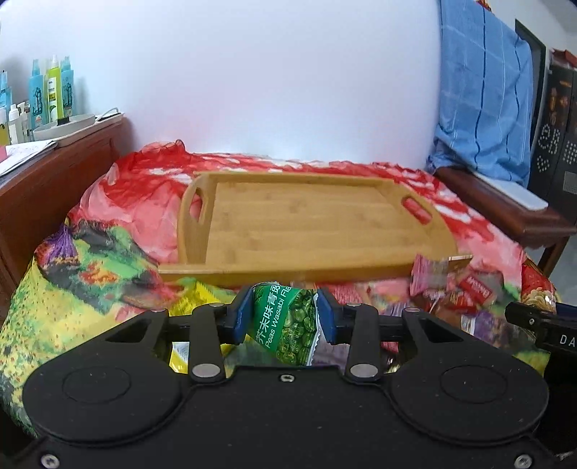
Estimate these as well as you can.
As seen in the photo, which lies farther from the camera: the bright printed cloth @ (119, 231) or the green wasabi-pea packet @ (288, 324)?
bright printed cloth
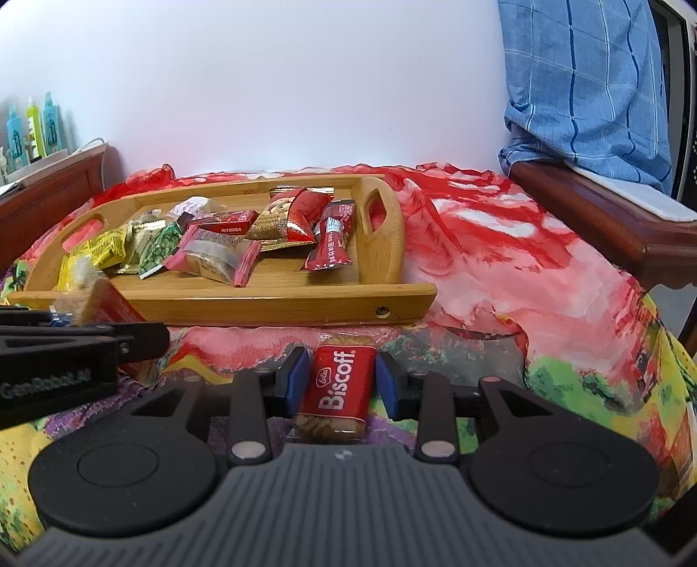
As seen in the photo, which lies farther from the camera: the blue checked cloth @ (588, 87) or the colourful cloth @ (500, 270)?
blue checked cloth
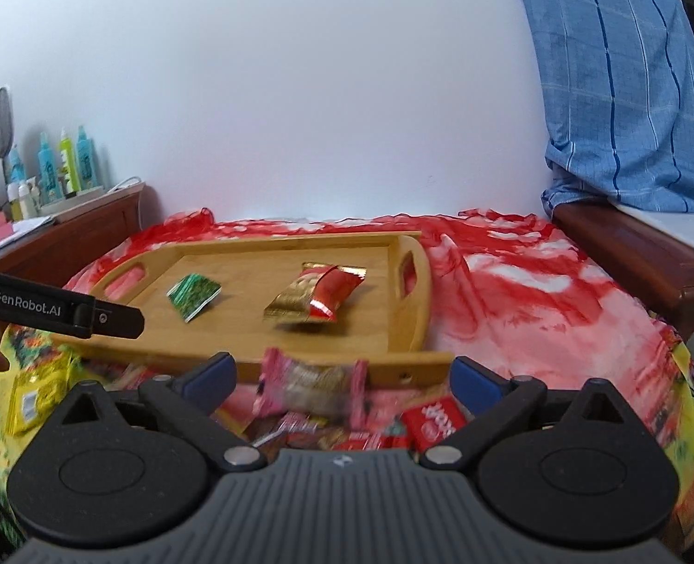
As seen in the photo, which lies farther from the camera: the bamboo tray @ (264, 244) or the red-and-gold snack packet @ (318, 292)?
bamboo tray
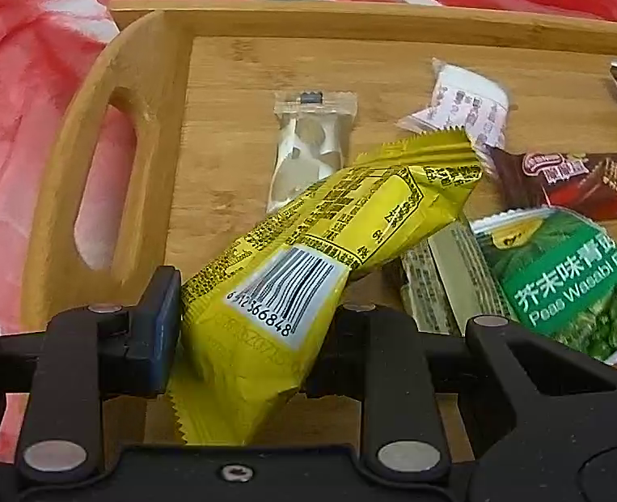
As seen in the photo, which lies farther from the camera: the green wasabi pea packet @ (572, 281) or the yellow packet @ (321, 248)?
green wasabi pea packet
